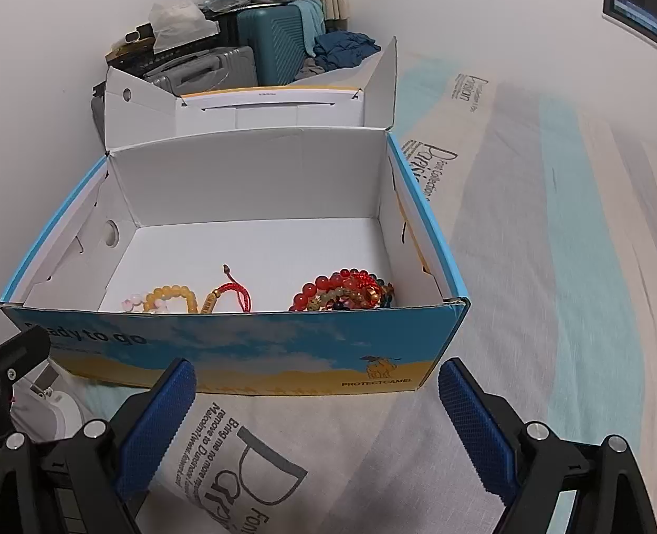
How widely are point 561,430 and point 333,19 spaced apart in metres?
1.296

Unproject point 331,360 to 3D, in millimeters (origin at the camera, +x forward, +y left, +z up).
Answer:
(196, -2, -58)

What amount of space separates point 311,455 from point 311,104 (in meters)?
0.520

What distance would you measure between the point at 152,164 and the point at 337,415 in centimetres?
33.2

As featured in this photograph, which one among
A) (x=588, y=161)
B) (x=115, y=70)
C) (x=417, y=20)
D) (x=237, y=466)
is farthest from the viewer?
(x=417, y=20)

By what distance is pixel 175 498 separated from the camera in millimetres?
208

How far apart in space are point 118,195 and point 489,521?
0.510 m

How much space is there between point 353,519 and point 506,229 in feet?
1.269

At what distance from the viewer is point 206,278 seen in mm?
325

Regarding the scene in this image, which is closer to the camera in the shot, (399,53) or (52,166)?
(52,166)

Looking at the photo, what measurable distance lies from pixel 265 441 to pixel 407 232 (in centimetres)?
20.3

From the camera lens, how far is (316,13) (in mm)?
888

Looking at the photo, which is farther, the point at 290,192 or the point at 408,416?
the point at 290,192

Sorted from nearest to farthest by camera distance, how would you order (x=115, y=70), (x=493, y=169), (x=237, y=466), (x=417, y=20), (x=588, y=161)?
(x=237, y=466) < (x=115, y=70) < (x=493, y=169) < (x=588, y=161) < (x=417, y=20)

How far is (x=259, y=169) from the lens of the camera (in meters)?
0.345

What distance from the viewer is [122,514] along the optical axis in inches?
1.49

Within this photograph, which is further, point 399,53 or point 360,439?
point 399,53

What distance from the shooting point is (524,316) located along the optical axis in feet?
0.956

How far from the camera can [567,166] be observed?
55.4 cm

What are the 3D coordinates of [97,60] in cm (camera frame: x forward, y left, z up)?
(58.5, 63.1, 58.0)

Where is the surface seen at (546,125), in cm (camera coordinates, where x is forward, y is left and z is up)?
(69.2, -61.2, 39.9)

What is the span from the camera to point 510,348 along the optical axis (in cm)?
26.8

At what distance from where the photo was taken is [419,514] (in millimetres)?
179
